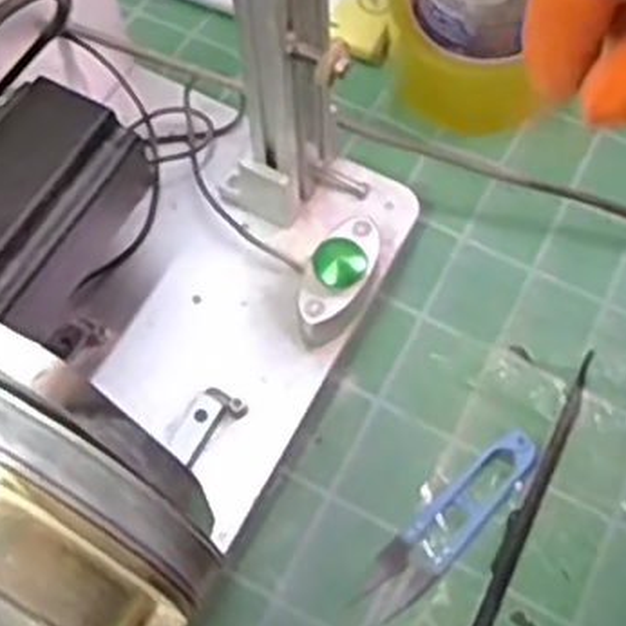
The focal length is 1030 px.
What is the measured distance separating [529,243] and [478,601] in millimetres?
176

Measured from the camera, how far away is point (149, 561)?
0.290 meters

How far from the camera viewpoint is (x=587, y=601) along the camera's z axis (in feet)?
1.477

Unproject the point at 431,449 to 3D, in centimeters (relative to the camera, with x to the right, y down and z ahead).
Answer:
(5.4, 6.0, 47.7)

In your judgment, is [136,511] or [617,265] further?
[617,265]

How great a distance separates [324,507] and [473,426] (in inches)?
3.02

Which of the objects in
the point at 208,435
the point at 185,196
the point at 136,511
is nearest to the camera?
the point at 136,511

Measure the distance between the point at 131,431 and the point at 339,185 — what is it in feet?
0.814

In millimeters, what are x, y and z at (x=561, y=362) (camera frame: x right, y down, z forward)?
(118, 23, 492)

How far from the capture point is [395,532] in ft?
1.509

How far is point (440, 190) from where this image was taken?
0.540 m

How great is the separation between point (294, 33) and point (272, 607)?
23.7 centimetres

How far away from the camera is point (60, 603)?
0.284 metres

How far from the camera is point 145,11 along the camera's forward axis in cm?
58.7

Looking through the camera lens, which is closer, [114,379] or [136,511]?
[136,511]

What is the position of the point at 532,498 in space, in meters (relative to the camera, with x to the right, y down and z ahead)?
(0.097, 0.080, 0.463)

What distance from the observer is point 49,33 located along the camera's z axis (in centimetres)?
45.3

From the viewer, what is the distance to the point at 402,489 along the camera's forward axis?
0.469 metres

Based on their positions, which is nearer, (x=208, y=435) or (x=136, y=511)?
(x=136, y=511)

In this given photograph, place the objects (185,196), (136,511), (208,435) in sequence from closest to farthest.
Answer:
1. (136,511)
2. (208,435)
3. (185,196)

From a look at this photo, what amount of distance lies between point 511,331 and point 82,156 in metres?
0.220

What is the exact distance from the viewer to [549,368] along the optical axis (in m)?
0.492

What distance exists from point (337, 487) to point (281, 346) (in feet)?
0.220
